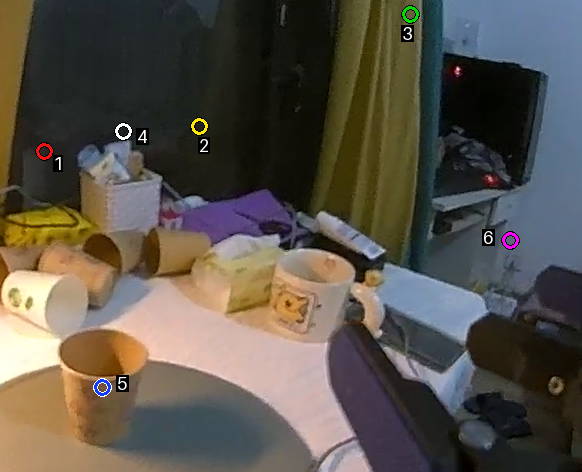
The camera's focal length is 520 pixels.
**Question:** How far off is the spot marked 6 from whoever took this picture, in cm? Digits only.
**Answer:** 223

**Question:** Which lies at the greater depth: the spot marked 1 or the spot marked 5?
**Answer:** spot marked 1

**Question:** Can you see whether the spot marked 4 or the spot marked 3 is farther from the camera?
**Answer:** spot marked 3

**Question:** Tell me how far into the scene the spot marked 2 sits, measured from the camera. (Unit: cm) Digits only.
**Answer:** 128

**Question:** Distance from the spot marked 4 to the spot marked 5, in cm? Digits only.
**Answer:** 78

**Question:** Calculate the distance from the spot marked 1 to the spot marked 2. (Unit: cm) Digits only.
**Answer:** 50

